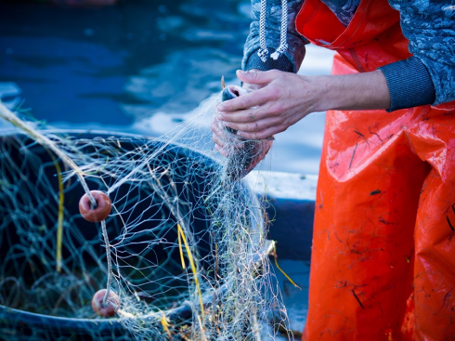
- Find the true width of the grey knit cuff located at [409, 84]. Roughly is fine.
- 0.1 meters
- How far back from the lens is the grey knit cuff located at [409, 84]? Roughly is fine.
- 1.2 meters
